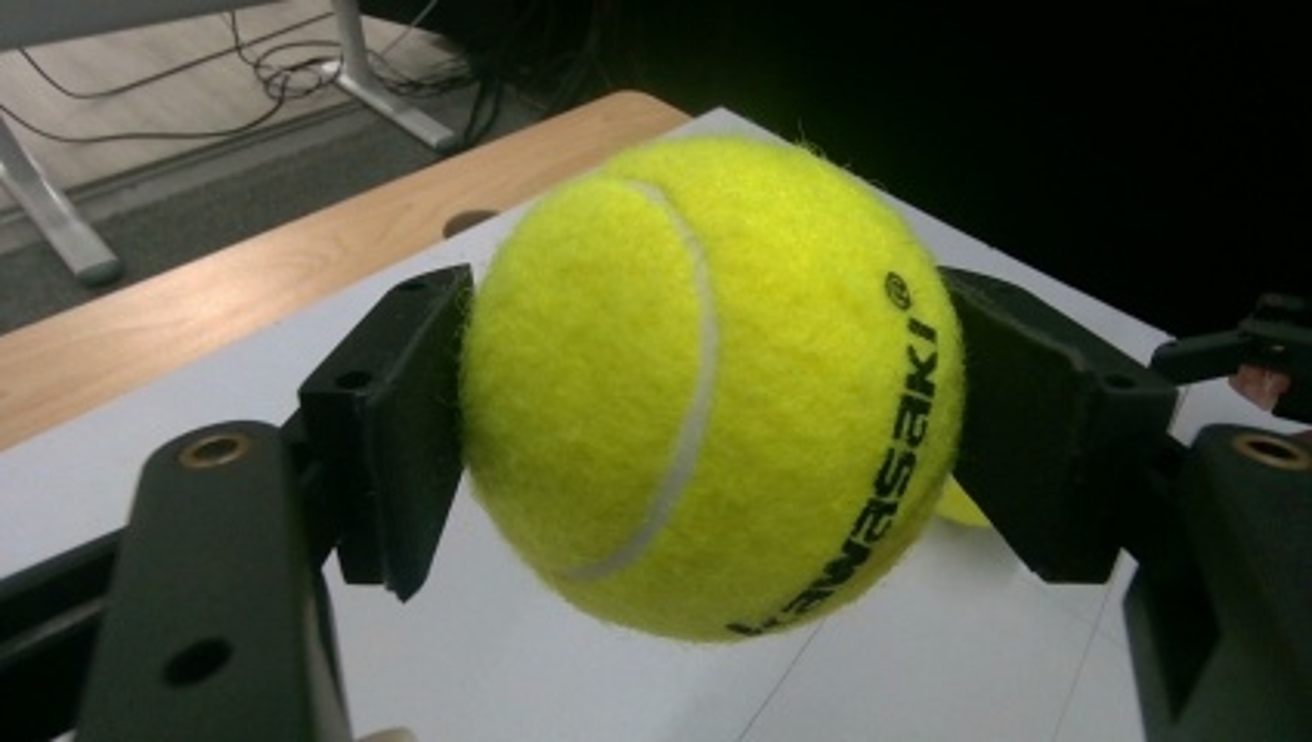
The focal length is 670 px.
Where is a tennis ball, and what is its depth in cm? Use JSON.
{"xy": [713, 394], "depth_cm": 5.8}
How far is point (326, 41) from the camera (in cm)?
200.3
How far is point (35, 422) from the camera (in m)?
0.314
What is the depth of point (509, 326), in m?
0.069
